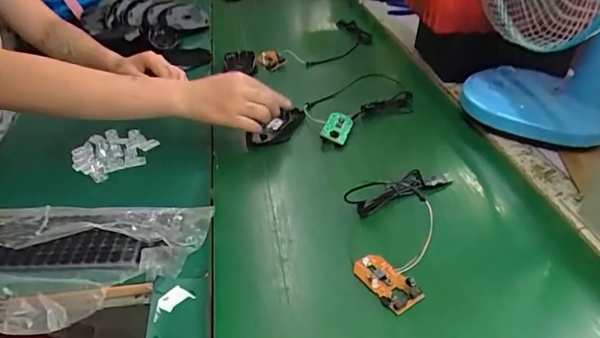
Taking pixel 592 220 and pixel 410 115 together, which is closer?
pixel 592 220

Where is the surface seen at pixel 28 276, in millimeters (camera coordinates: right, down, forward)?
(-259, 103, 419)

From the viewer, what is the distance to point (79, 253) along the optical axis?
45.2 cm

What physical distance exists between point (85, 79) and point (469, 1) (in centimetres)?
60.0

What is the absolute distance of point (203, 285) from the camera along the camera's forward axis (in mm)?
420

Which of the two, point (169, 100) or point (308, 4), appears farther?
point (308, 4)

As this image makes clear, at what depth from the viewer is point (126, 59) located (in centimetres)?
73.6

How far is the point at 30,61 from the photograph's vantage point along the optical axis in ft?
1.97

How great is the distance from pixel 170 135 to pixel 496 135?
18.68 inches

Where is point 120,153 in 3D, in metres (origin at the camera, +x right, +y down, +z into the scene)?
(-0.242, -0.021, 0.592)

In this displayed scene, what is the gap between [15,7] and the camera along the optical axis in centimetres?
82.7

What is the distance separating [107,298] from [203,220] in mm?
120

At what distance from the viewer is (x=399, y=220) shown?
0.56m

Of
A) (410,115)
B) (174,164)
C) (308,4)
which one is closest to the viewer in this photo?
(174,164)

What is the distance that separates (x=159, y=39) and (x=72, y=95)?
354 mm

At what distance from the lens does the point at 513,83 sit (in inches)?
26.42

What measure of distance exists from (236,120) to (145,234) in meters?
0.20

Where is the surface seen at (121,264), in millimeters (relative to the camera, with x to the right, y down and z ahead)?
(-178, 94, 437)

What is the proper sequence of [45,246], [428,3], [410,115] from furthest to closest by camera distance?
[428,3]
[410,115]
[45,246]

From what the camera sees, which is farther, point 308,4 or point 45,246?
point 308,4

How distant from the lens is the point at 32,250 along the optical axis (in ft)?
1.50

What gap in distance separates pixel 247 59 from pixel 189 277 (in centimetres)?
55.3

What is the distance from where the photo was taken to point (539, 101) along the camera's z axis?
2.132ft
